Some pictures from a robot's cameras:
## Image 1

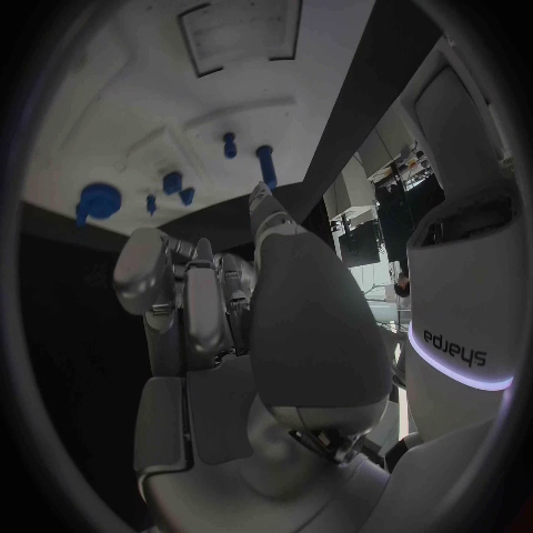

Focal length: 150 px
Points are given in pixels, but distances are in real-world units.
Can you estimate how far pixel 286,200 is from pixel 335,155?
0.153 m.
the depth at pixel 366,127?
0.154 m.
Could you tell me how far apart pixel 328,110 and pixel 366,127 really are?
0.087 m.
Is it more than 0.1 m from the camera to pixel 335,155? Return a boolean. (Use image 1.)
True
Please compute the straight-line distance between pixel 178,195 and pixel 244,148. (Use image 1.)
0.124 m.
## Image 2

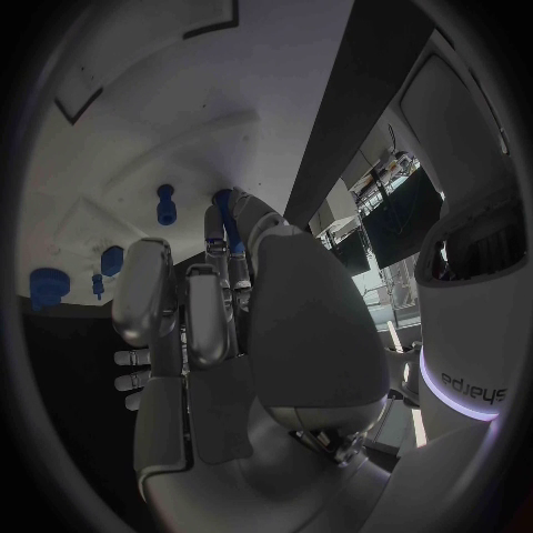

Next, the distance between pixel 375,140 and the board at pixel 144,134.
1.069 m.
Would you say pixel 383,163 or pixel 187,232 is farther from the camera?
Pixel 383,163.
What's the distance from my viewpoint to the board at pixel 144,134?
0.054 m.
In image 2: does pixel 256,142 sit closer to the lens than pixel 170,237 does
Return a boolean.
True
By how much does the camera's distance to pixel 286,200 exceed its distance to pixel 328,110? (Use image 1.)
0.224 m.
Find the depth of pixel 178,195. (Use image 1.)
0.205 m.
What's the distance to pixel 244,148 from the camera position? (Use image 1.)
0.157 m.
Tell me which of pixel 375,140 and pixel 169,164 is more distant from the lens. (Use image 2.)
Pixel 375,140.
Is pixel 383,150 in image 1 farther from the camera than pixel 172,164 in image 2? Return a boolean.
True
